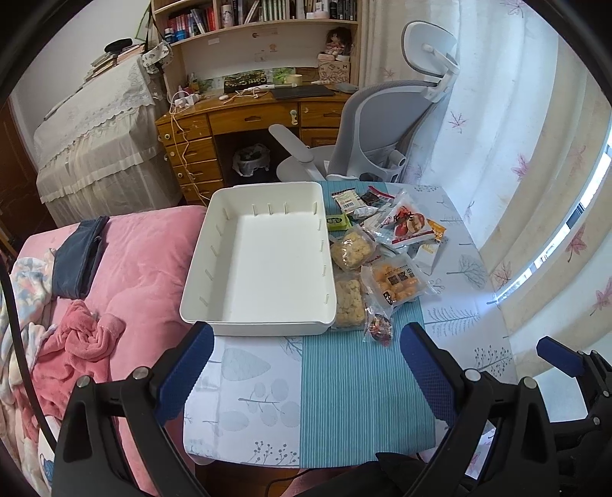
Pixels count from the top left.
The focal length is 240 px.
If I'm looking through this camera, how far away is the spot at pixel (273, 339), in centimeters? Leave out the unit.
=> 39.0
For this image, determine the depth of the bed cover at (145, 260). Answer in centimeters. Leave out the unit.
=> 66.1
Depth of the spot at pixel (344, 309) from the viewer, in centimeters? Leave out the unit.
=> 39.2
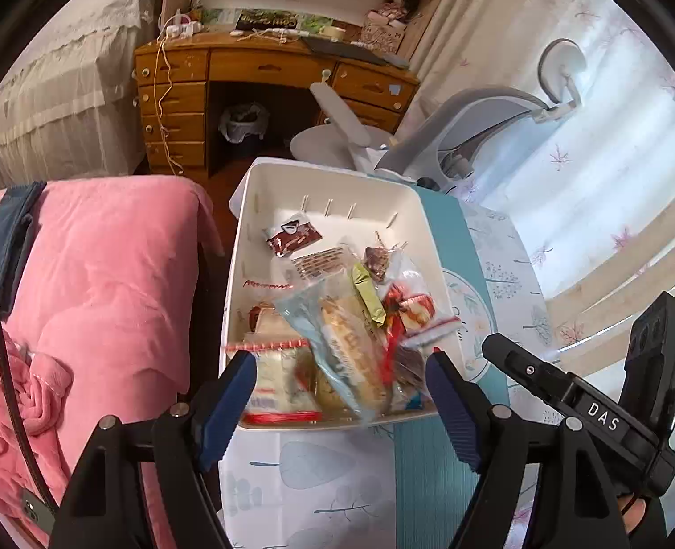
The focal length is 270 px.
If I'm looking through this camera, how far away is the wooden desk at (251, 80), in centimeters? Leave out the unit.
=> 83.6
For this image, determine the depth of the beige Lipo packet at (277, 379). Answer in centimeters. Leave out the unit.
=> 21.6
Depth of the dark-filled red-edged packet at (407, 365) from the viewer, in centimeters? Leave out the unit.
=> 27.9
